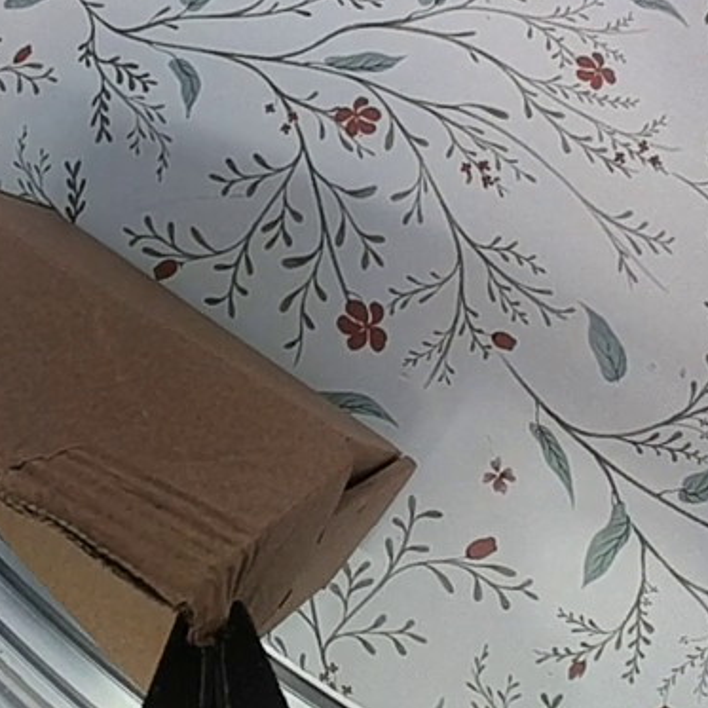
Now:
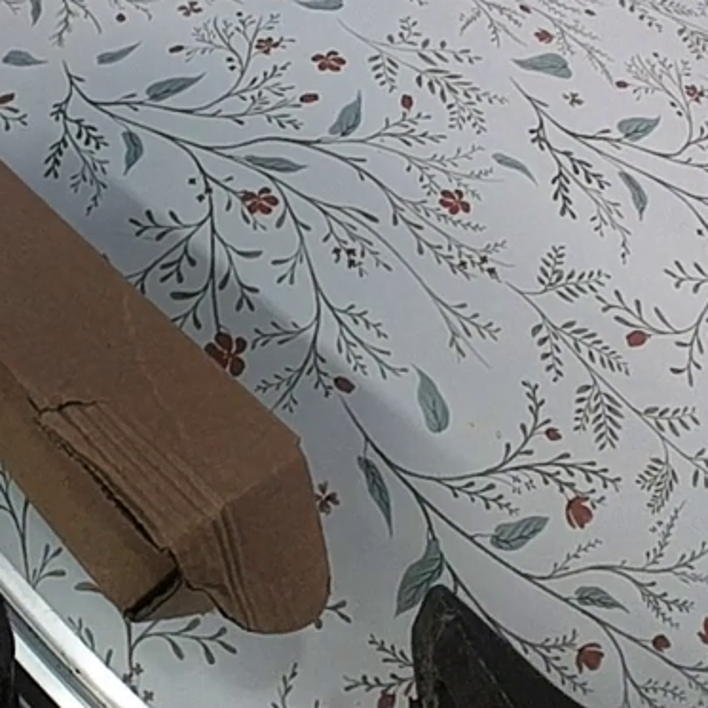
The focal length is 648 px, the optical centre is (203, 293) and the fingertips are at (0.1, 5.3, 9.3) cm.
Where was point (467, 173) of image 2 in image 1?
[603, 27]
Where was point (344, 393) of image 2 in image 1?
[505, 351]
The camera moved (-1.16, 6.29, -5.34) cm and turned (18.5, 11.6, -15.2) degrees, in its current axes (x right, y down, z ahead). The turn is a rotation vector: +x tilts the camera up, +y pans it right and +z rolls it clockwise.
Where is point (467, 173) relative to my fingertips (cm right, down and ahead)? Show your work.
In image 1: (603, 27)
Lens distortion: too large to triangulate
Depth ≈ 28.0 cm
Right of the camera ≈ 12.3 cm
Down from the camera ≈ -5.6 cm
Offset = (right, down, depth) - fingertips = (12.3, -5.6, 28.0) - (0.1, 5.3, 9.3) = (12.2, -10.9, 18.7) cm
Between the fingers? no
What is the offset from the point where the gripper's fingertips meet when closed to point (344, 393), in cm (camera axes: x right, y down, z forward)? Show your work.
In image 1: (505, 351)
Lens distortion: large, but it has little effect on this depth
Corrected for the turn = (505, 351) rotated by (-18.5, -11.6, 15.2) degrees = (325, 628)
Shift in y = 628 - 393 = 235 px
Pixels from centre = 628 - 293 = 335 px
Depth = (focal length × move down - pixels from centre × move ahead) / shift = (648 × 6.29 - 335 × (-5.34)) / 235 = (4075.92 - (-1788.9)) / 235 = 5864.82 / 235 = 25.0 cm
Right of the camera ≈ 5.6 cm
Down from the camera ≈ 4.0 cm
Offset = (right, down, depth) - fingertips = (5.6, 4.0, 25.0) - (0.1, 5.3, 9.3) = (5.5, -1.3, 15.7) cm
Between the fingers? no
